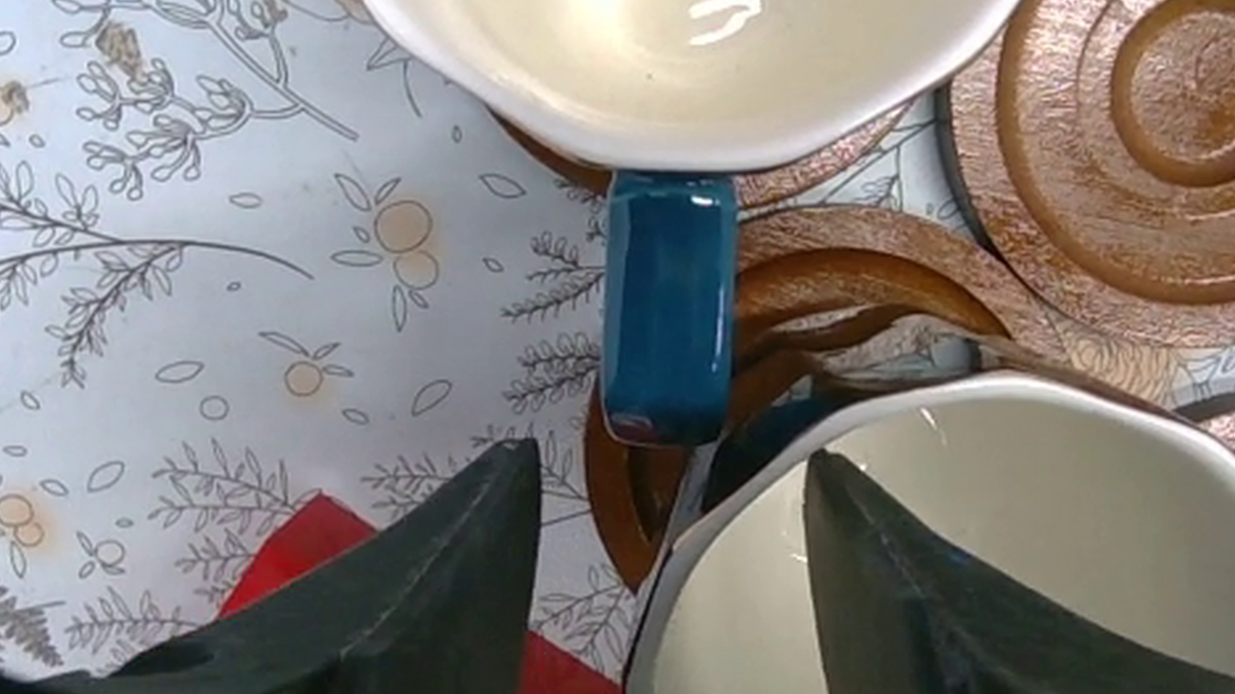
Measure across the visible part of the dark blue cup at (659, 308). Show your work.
Real size ~ 1.6 cm
Edges: (604, 307), (731, 311)
Size in the image = sqrt((731 - 604)**2 + (311 - 307)**2) = 127 px
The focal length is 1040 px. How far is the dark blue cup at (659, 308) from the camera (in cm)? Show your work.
Distance = focal length * real size / size in the image = 1040 * 1.6 / 127 = 13.1 cm
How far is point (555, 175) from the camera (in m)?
0.227
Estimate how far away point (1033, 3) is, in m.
0.208
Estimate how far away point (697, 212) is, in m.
0.120
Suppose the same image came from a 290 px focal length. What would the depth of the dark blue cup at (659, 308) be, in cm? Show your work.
Distance = focal length * real size / size in the image = 290 * 1.6 / 127 = 3.7 cm
